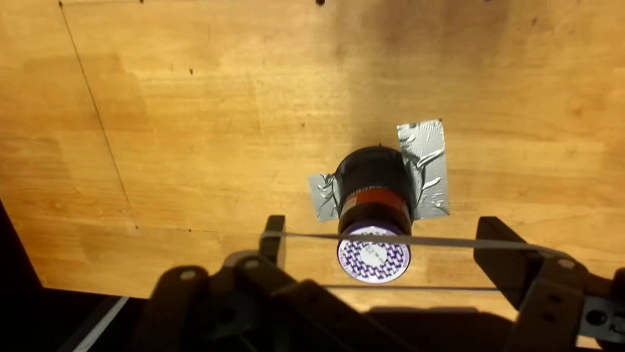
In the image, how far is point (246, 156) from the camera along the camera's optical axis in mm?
456

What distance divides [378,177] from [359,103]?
3.47 inches

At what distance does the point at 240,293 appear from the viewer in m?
0.110

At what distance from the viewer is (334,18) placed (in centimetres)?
36.6

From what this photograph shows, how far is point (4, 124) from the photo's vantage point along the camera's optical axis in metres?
0.502

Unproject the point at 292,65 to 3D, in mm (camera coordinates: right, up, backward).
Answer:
(-25, 124, -396)

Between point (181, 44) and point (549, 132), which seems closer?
point (549, 132)

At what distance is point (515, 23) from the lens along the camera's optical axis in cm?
34.0

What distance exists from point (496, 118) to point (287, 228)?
0.952 feet

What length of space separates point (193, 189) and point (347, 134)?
0.229m

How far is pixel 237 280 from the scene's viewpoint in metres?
0.110

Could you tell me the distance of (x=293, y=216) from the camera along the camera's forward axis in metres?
0.486

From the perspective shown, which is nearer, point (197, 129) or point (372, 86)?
point (372, 86)

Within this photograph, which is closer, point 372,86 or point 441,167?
point 372,86

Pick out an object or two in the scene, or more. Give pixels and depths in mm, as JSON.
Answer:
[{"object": "brown cup", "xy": [374, 198], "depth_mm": 344}]

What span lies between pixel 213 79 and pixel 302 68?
10.7 centimetres

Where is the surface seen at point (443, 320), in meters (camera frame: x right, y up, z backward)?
(0.033, -0.037, -0.093)

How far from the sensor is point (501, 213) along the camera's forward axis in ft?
1.418
